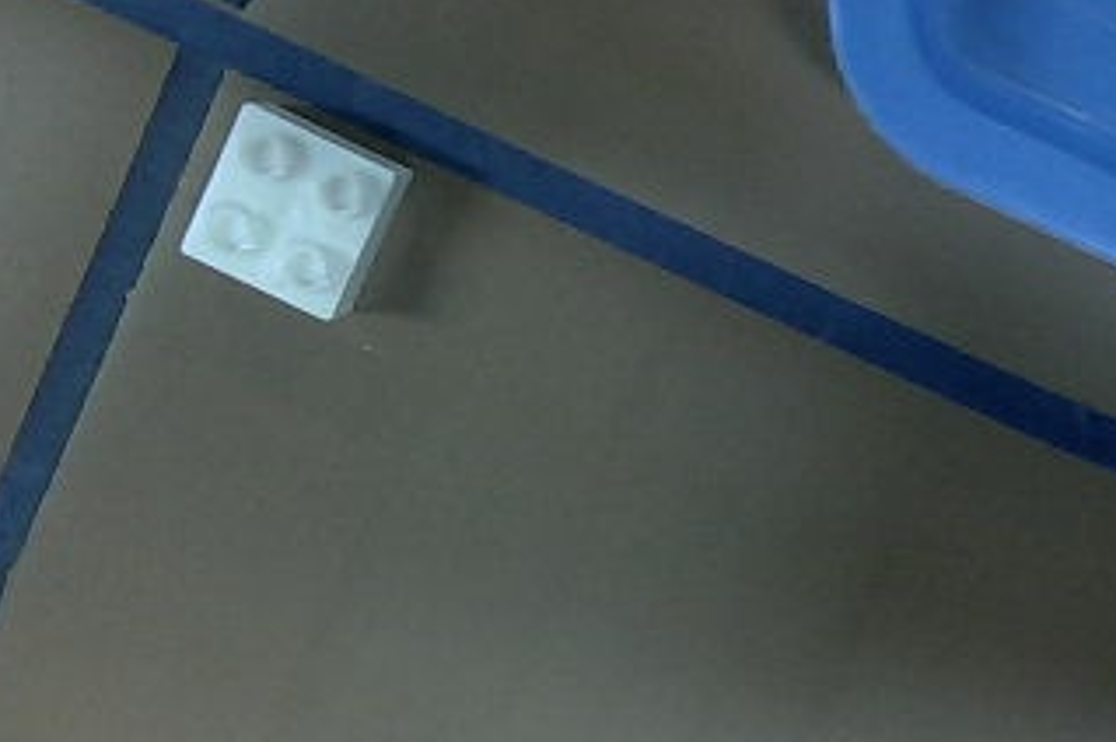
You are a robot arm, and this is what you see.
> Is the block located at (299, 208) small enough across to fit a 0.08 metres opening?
Yes
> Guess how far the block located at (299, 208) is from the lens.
Approximately 12.0 inches
